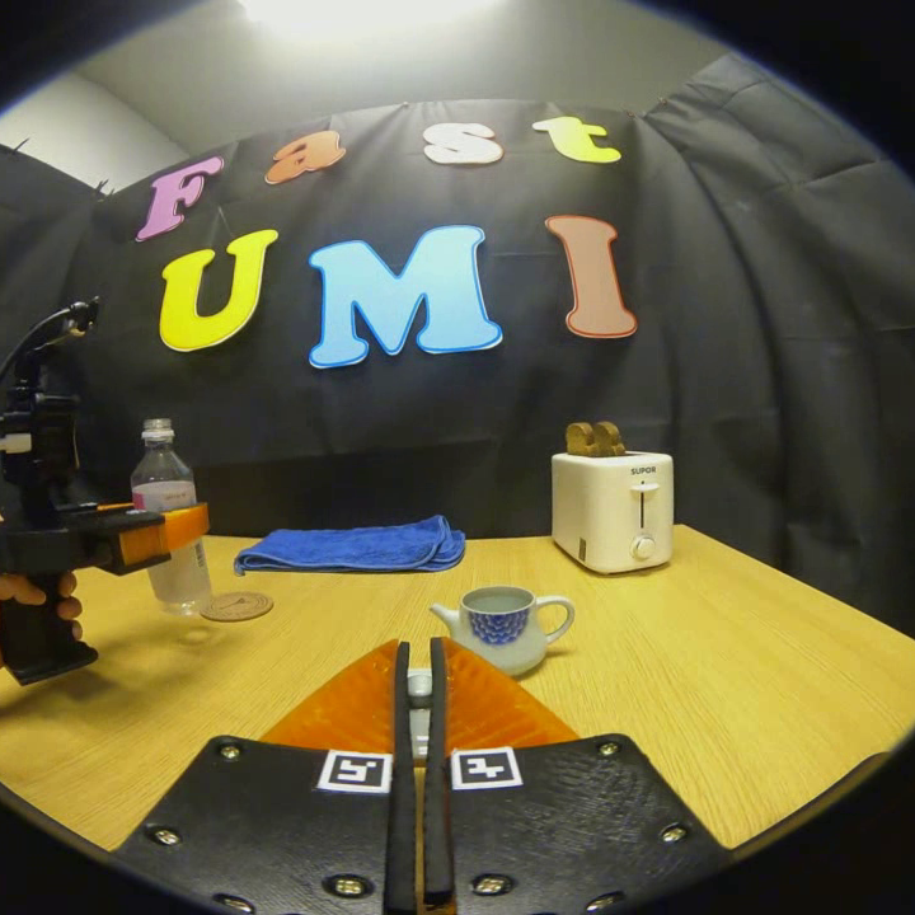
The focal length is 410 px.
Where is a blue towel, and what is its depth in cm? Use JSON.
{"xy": [404, 548], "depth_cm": 57.5}
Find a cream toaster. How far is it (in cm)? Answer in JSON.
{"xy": [613, 491], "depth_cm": 43.0}
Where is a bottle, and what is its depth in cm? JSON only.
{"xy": [162, 478], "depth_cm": 30.4}
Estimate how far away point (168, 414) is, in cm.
73.9
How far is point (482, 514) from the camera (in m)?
0.687
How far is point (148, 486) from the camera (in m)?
0.297
